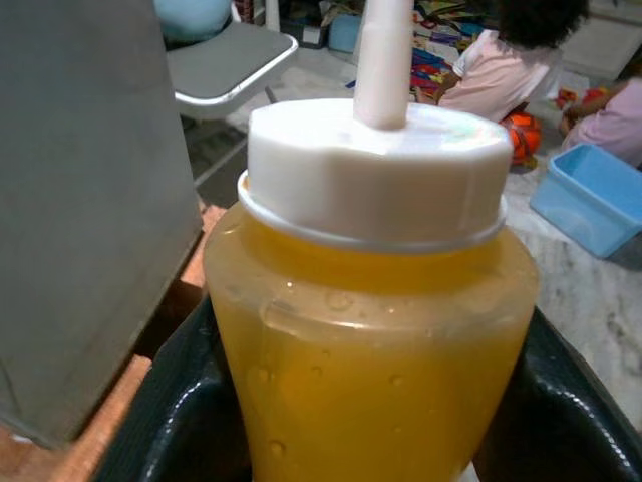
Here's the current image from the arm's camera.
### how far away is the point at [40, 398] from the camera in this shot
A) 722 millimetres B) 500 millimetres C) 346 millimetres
B)

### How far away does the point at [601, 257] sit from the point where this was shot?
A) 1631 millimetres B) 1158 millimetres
B)

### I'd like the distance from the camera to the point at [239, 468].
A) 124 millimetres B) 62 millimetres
B)

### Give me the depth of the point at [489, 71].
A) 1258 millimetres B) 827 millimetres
A)

